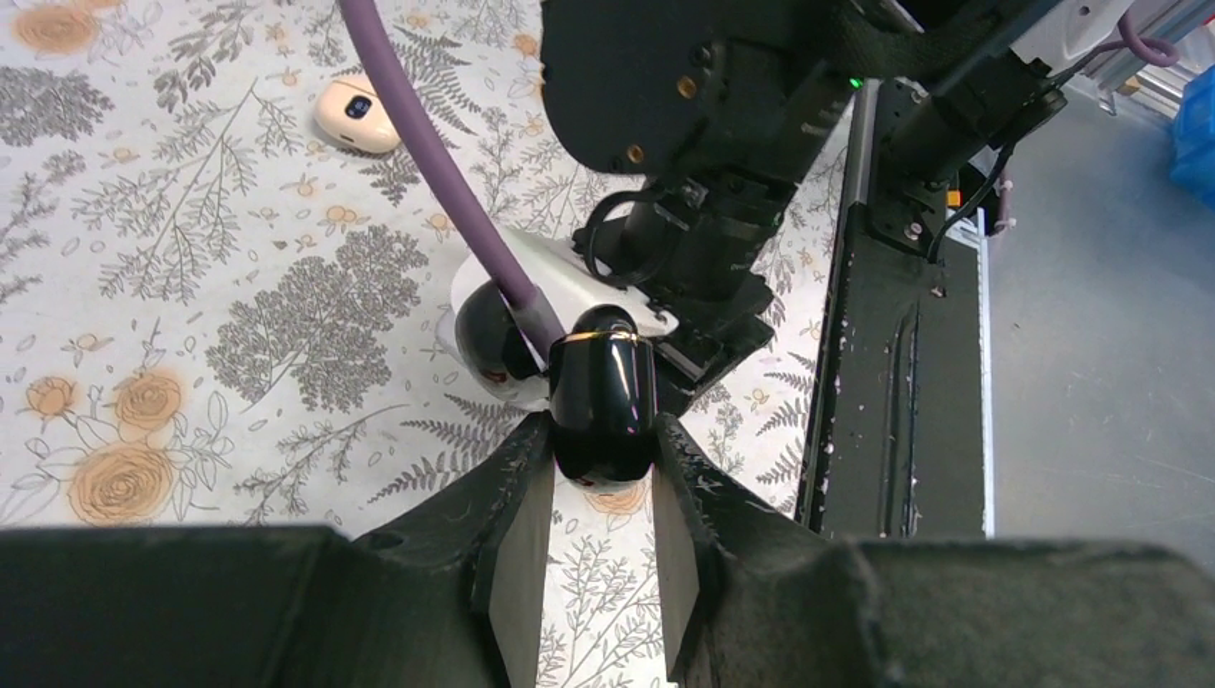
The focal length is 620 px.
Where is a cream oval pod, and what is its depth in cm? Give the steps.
Location: (351, 115)
Endpoints: (333, 81), (370, 152)
Size in the image = √((370 − 333)² + (152 − 81)²) = 80 px
Real size ≈ 5.0 cm
Depth = focal length × real size ÷ size in the image = 620 × 5.0 ÷ 80 = 38.8 cm
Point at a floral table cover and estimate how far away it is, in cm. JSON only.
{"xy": [234, 390], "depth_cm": 31.2}
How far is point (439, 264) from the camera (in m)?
0.376
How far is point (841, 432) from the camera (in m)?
0.408
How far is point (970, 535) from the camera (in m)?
0.401
